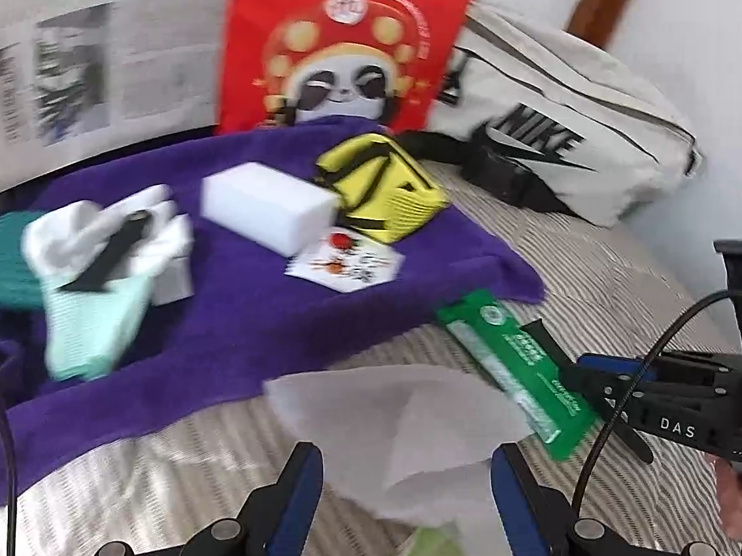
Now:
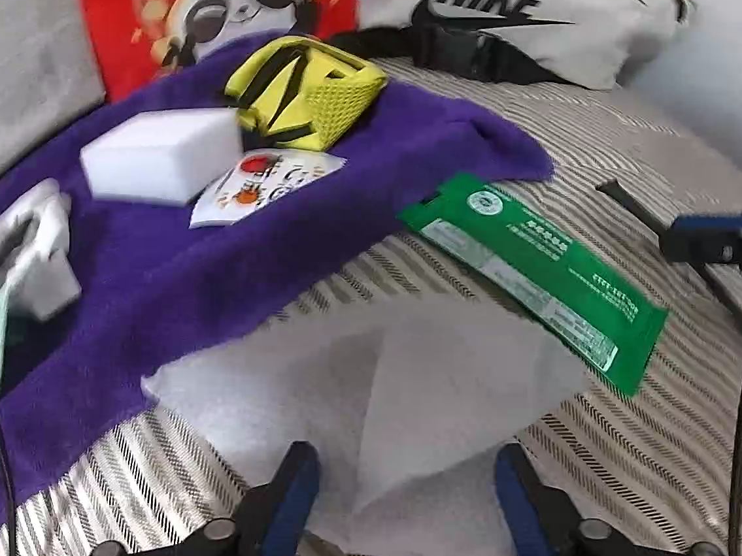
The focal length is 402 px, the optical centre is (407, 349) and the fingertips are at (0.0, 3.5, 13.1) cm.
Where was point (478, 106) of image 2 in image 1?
[506, 245]
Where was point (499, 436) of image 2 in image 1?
[478, 464]
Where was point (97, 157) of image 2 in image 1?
[224, 193]
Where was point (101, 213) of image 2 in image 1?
[208, 232]
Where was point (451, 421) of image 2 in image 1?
[449, 445]
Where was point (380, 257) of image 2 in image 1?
[417, 337]
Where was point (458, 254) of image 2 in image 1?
[468, 348]
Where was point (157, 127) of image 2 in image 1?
[277, 187]
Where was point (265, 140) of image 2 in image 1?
[347, 219]
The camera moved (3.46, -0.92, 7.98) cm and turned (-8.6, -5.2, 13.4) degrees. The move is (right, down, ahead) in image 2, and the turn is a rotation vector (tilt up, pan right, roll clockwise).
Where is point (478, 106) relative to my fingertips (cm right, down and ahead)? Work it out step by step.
Match in image 1: (506, 245)
Lens distortion: too large to triangulate
Estimated depth ≈ 17.0 cm
Right of the camera ≈ 3.5 cm
Down from the camera ≈ -12.0 cm
Offset = (right, down, depth) − fingertips = (3.5, -12.0, 17.0) − (0.0, 3.5, 13.1) = (3.5, -15.5, 3.9) cm
Between the fingers? no
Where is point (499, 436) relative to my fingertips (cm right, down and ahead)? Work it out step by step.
Match in image 1: (478, 464)
Lens distortion: small
Without the rotation = (478, 464) rotated by (8.6, 5.2, -13.4) degrees = (531, 380)
Parallax in y = 380 − 436 = -56 px
Pixels from centre = 380 − 349 = 31 px
Depth = (focal length × move down − pixels from centre × move ahead) ÷ parallax = (402 × (-0.92) − 31 × 7.98) ÷ (-56) = (-369.84 − 247.38) ÷ (-56) = -617.22 ÷ (-56) = 11.0 cm
Right of the camera = (x − centre x) × depth ÷ focal length = (499 − 407) × 11.0 ÷ 402 = 2.5 cm
Down from the camera = (y − centre y) × depth ÷ focal length = (436 − 349) × 11.0 ÷ 402 = 2.4 cm
Offset = (right, down, depth) − fingertips = (2.5, 2.4, 11.0) − (0.0, 3.5, 13.1) = (2.5, -1.1, -2.1) cm
Between the fingers? maybe
